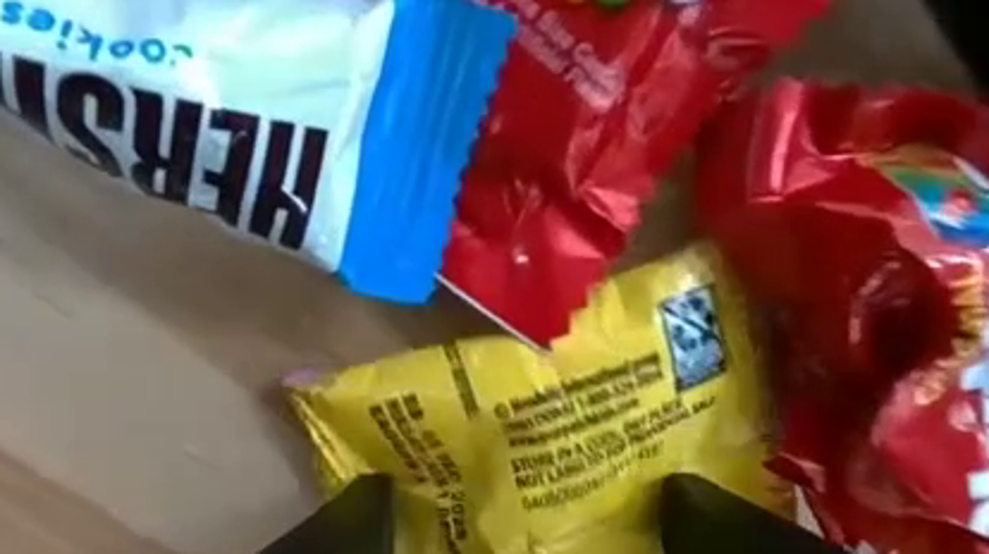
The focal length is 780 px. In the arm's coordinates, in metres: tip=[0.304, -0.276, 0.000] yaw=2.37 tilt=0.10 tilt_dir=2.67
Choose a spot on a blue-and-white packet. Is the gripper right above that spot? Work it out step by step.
Blue-and-white packet: at (142, 108)
Going straight down, the gripper lands at: (540, 503)
Offset right in the image: about -0.042 m
Offset up in the image: about 0.053 m
Image right, in the arm's axes = (cos(yaw), sin(yaw)) = (cos(2.37), sin(2.37)) = (-0.717, 0.697)
Image up, in the arm's axes = (-sin(yaw), cos(yaw)) = (-0.697, -0.717)
Move = offset right * image right + offset up * image up = -0.042 * (-0.717, 0.697) + 0.053 * (-0.697, -0.717) = (-0.007, -0.067) m
Goal = tip + move = (0.304, -0.276) + (-0.007, -0.067) = (0.297, -0.343) m
Distance to move = sqrt((-0.007)^2 + (-0.067)^2) = 0.067 m
Lined up (within 0.02 m)? 0.067 >= 0.02, so no
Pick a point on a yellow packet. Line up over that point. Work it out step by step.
Yellow packet: at (572, 459)
Going straight down, the gripper lands at: (540, 503)
Offset right in the image: about 0.002 m
Offset up in the image: about 0.011 m
Image right, in the arm's axes = (cos(yaw), sin(yaw)) = (cos(2.37), sin(2.37)) = (-0.717, 0.697)
Image up, in the arm's axes = (-sin(yaw), cos(yaw)) = (-0.697, -0.717)
Move = offset right * image right + offset up * image up = 0.002 * (-0.717, 0.697) + 0.011 * (-0.697, -0.717) = (-0.009, -0.006) m
Goal = tip + move = (0.304, -0.276) + (-0.009, -0.006) = (0.295, -0.282) m
Distance to move = sqrt((-0.009)^2 + (-0.006)^2) = 0.011 m
Already lined up (within 0.02 m)? 0.011 < 0.02, so yes
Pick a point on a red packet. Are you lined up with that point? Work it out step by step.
Red packet: at (980, 397)
Going straight down, the gripper lands at: (540, 503)
Offset right in the image: about 0.050 m
Offset up in the image: about 0.021 m
Image right, in the arm's axes = (cos(yaw), sin(yaw)) = (cos(2.37), sin(2.37)) = (-0.717, 0.697)
Image up, in the arm's axes = (-sin(yaw), cos(yaw)) = (-0.697, -0.717)
Move = offset right * image right + offset up * image up = 0.050 * (-0.717, 0.697) + 0.021 * (-0.697, -0.717) = (-0.050, 0.020) m
Goal = tip + move = (0.304, -0.276) + (-0.050, 0.020) = (0.254, -0.256) m
Distance to move = sqrt((-0.050)^2 + 0.020^2) = 0.054 m
Lined up (within 0.02 m)? 0.054 >= 0.02, so no
